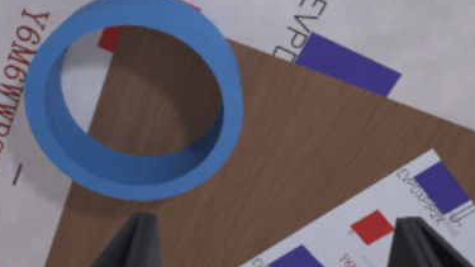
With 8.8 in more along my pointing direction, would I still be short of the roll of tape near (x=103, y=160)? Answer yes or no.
No

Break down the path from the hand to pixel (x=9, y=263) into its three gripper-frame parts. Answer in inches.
It needs 5.2 in to the left, 5.0 in down and 4.3 in forward.

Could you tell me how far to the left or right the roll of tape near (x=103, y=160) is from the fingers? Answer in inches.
That's 2.7 in to the left.

